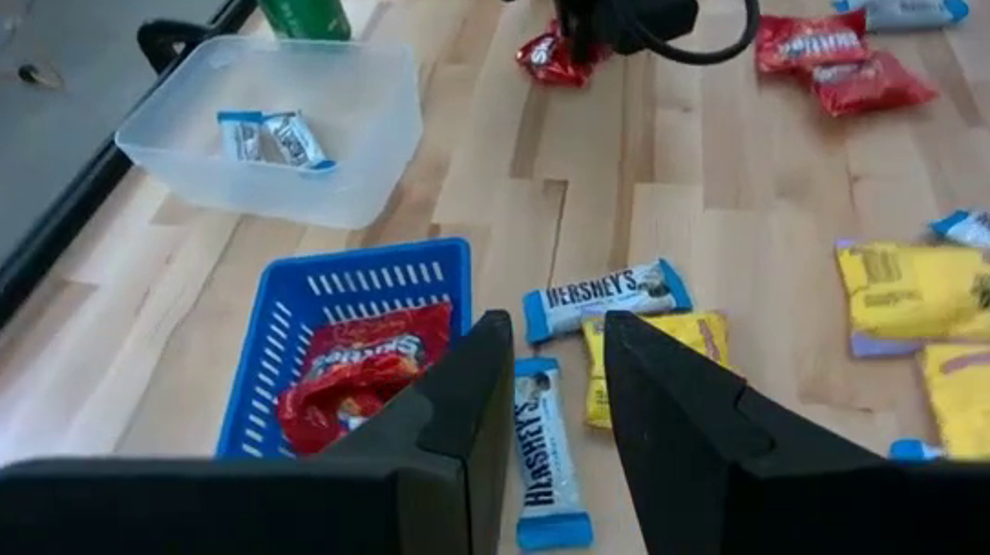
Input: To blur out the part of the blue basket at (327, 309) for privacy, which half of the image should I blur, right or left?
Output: left
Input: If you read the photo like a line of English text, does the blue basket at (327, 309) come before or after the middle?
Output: before
